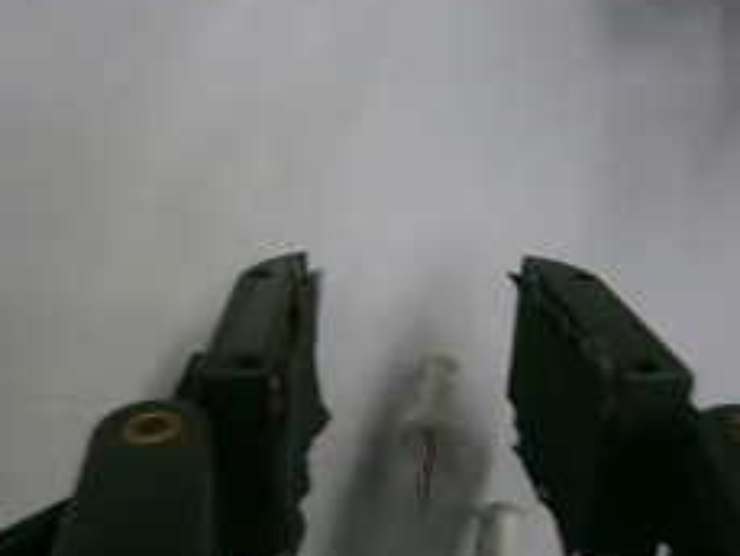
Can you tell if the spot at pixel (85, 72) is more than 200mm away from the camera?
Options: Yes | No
No
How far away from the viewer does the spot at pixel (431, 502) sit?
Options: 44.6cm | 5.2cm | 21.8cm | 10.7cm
10.7cm
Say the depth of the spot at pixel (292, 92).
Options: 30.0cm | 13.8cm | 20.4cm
13.8cm
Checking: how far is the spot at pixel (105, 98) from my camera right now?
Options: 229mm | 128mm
128mm
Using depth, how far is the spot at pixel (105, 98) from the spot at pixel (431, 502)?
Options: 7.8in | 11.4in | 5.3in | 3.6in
3.6in
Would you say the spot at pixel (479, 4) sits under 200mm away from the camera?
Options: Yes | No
Yes
